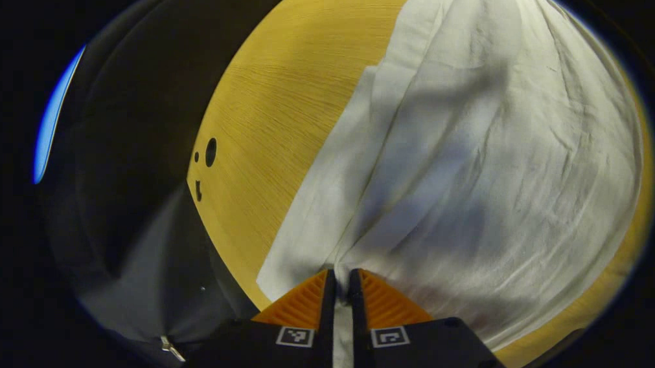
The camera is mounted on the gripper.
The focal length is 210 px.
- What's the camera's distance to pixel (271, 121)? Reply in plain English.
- The distance between the lens and pixel (271, 121) is 20.4cm.
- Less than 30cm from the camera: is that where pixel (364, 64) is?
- yep
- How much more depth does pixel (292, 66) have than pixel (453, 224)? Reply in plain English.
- Relative to pixel (453, 224), pixel (292, 66) is further back by 9.6cm.
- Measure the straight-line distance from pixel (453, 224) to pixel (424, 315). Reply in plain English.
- As the crow flies, pixel (453, 224) to pixel (424, 315) is 5.8cm.
